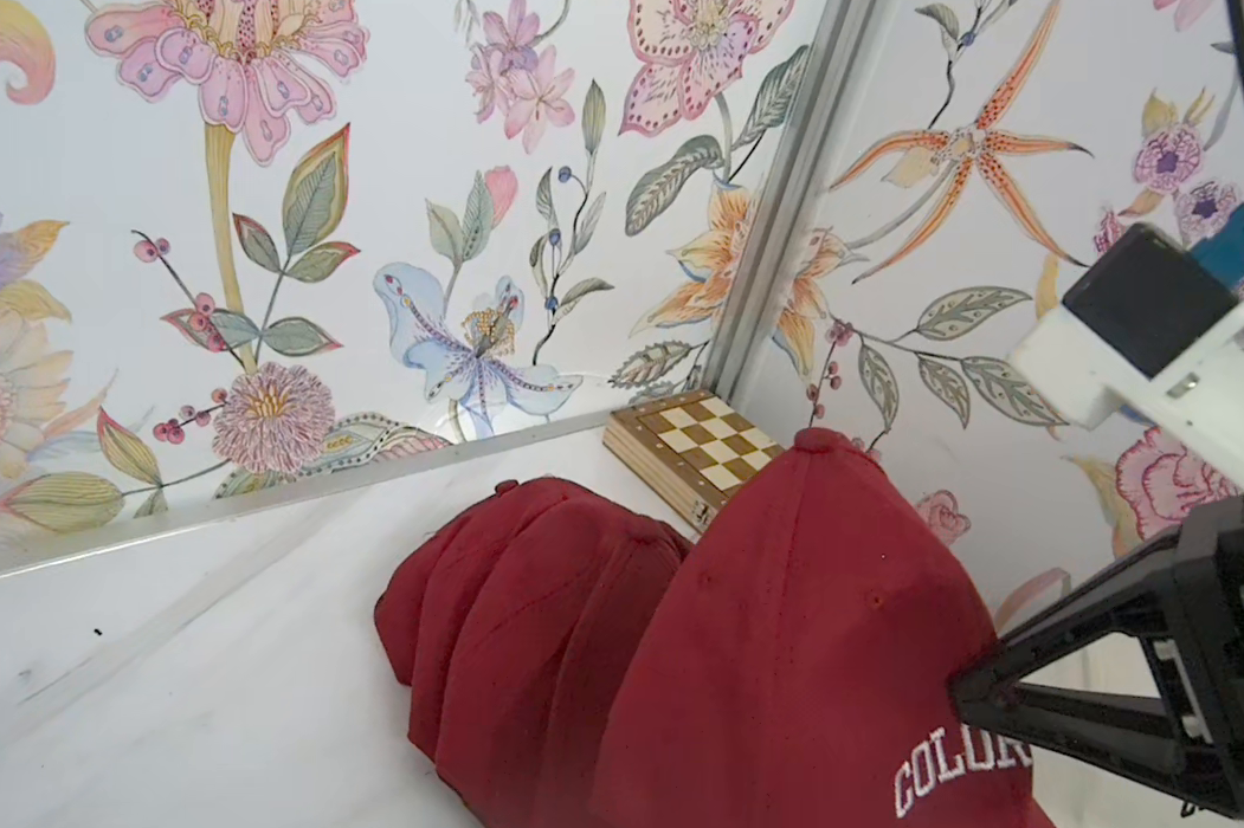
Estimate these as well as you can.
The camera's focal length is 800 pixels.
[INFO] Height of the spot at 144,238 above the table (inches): 6.2
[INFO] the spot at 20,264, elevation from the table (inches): 5.9
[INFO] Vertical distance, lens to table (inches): 14.5
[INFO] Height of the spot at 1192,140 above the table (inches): 12.4
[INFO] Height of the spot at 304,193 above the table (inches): 7.1
